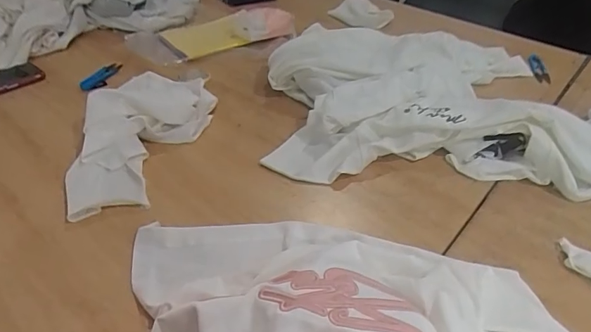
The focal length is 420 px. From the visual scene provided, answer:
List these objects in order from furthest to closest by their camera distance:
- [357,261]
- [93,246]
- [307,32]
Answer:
1. [307,32]
2. [93,246]
3. [357,261]

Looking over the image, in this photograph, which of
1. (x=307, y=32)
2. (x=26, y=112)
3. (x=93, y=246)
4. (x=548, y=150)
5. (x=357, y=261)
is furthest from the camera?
(x=307, y=32)

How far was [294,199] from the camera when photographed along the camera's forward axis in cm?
61.4

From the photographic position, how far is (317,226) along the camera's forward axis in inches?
22.16

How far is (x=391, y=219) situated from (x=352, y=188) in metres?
0.080

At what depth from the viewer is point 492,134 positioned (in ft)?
2.095

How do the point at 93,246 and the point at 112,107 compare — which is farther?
the point at 112,107

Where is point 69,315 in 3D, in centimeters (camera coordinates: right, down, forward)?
(-25.0, 16.5, 46.7)

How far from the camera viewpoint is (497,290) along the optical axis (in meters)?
0.461

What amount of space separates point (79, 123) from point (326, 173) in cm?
44.8

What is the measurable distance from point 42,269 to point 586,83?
102.3 cm

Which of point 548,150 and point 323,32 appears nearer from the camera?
point 548,150

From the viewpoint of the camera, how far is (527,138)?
627 mm

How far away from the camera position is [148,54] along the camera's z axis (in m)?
1.007

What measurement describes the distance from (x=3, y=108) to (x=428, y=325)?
80.9cm

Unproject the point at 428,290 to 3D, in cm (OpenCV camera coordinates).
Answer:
(14.6, 13.7, 46.1)

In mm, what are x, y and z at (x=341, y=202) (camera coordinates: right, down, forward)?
(66, 52, 607)

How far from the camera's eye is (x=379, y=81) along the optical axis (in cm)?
74.6

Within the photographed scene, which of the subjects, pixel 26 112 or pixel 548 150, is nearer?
pixel 548 150

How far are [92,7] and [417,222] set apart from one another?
3.216ft

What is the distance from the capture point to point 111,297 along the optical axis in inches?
19.00

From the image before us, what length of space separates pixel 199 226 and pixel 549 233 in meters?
0.470

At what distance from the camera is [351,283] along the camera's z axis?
432mm
